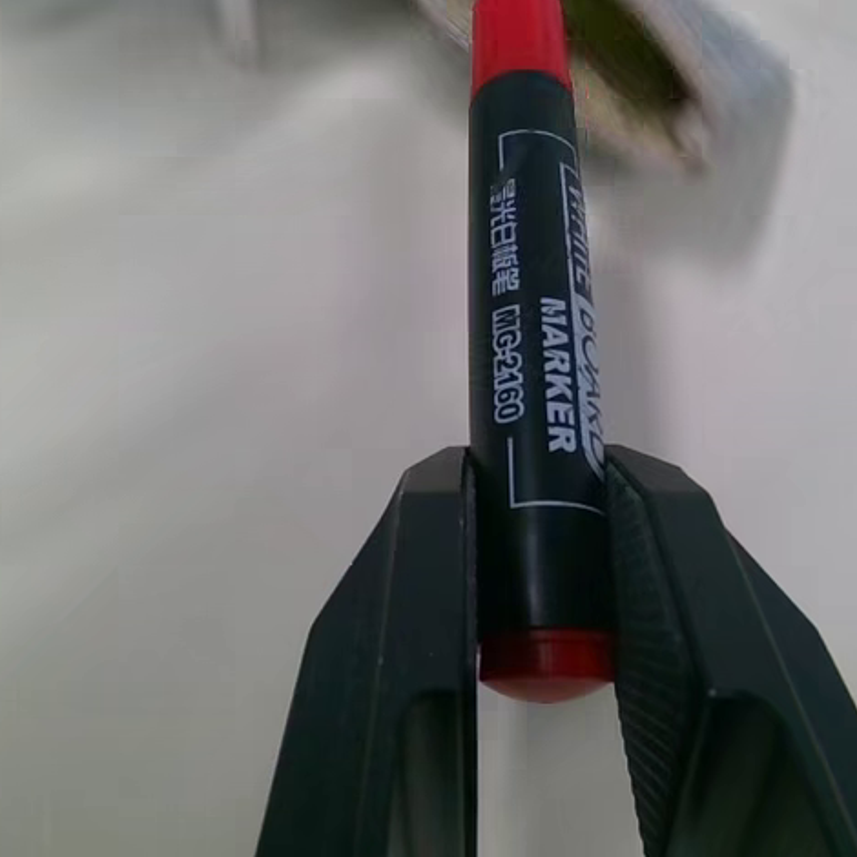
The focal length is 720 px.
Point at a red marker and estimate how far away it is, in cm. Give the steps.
Location: (536, 329)
Edge pixels: (468, 344), (592, 338)
Span in the image = √((592 − 468)² + (344 − 338)²) = 124 px
True span ≈ 1.6 cm
Distance = focal length × true span / span in the image = 720 × 1.6 / 124 = 9.3 cm
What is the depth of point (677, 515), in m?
0.072
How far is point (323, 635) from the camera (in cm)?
6.3
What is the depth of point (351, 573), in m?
0.068
